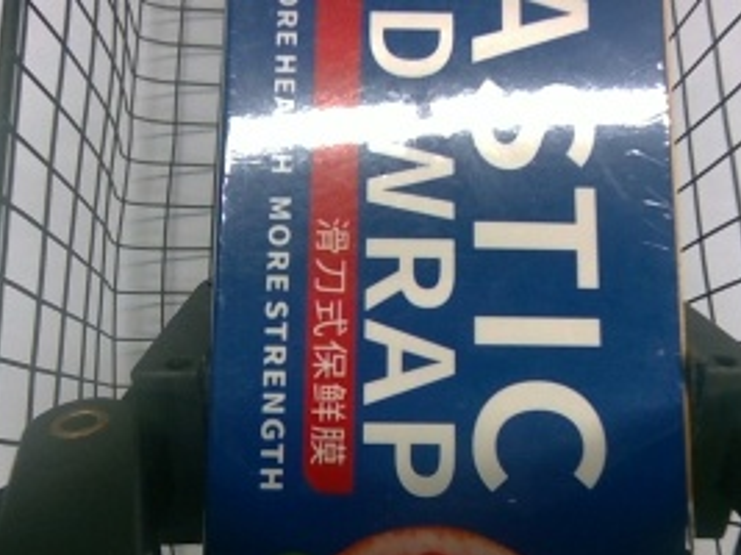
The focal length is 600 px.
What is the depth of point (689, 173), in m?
0.19
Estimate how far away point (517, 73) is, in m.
0.06
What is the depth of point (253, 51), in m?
0.06
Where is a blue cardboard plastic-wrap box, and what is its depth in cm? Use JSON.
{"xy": [450, 334], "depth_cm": 5.7}
